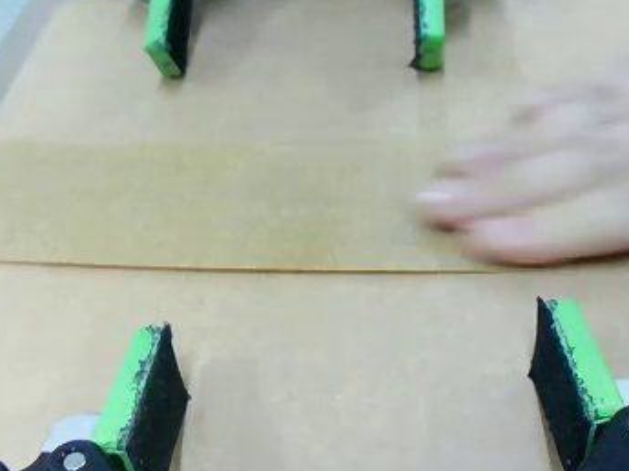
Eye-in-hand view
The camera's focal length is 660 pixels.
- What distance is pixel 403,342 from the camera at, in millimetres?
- about 160 millimetres
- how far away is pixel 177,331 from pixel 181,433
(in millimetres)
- about 28 millimetres
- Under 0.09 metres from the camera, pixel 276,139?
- no
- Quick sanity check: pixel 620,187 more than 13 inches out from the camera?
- no
